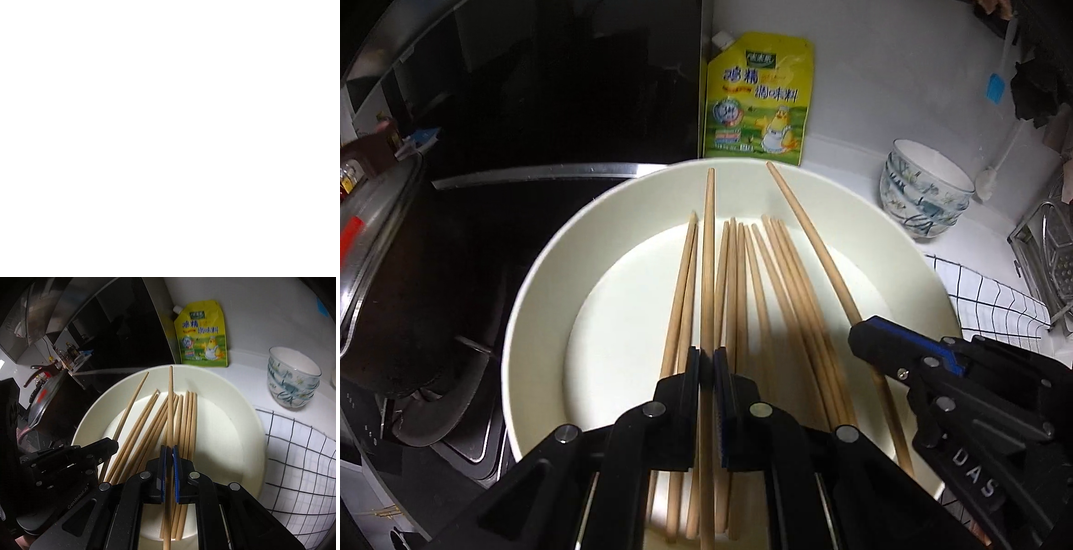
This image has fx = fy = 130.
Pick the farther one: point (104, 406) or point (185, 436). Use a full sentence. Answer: When point (104, 406) and point (185, 436) are compared by camera distance, the farther is point (104, 406).
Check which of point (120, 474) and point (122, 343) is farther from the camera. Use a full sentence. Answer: For point (120, 474) versus point (122, 343), the deeper object is point (122, 343).
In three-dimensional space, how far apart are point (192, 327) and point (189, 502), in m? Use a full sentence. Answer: From point (192, 327) to point (189, 502) it is 0.330 m.
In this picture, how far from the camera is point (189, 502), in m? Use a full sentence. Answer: From where the picture was taken, point (189, 502) is about 0.067 m away.
